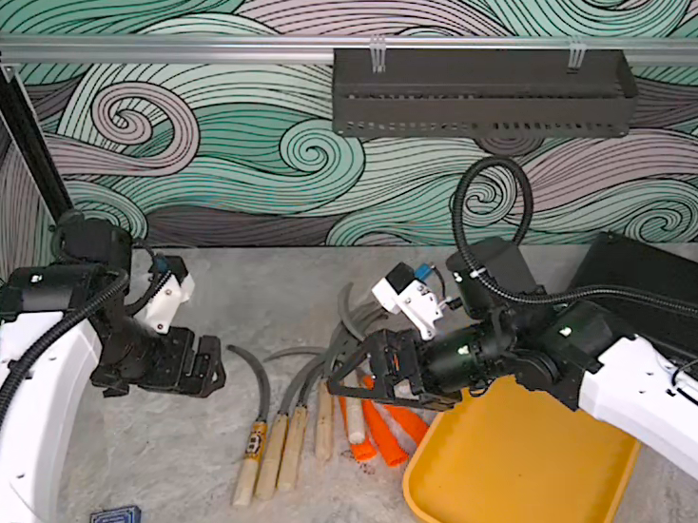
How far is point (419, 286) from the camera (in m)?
0.71
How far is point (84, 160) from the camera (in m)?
1.14
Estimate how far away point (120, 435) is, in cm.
100.0
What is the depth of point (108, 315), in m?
0.57
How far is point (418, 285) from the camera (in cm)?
70.7
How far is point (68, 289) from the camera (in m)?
0.55
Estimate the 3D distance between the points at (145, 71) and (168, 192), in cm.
22.1
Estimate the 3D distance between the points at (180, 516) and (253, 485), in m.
0.10
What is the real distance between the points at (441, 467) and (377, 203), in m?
0.48
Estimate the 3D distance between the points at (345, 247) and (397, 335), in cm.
62.8
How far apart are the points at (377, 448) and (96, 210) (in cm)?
66.1
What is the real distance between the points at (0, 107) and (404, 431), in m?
0.76
